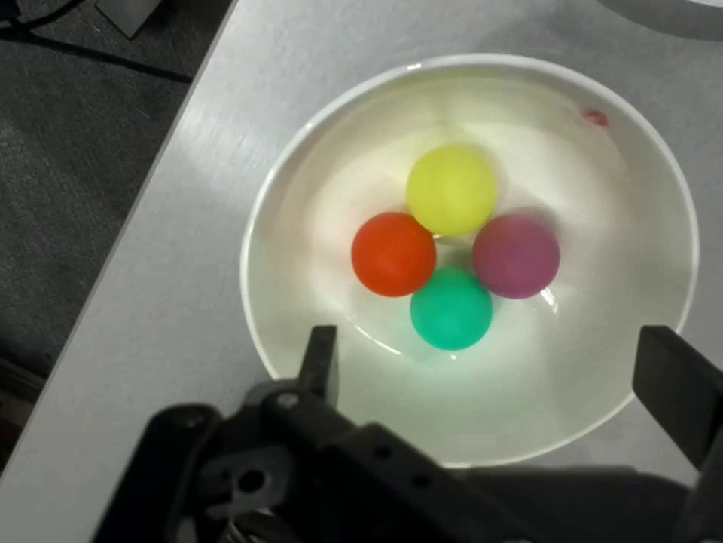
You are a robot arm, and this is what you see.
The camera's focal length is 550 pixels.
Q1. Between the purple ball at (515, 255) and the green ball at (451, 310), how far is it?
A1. approx. 38 mm

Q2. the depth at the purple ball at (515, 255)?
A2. approx. 243 mm

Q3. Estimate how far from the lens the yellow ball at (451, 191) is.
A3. approx. 231 mm

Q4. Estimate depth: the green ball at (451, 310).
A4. approx. 253 mm

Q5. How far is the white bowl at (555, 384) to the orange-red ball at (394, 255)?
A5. approx. 99 mm

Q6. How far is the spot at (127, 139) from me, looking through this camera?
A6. approx. 1055 mm

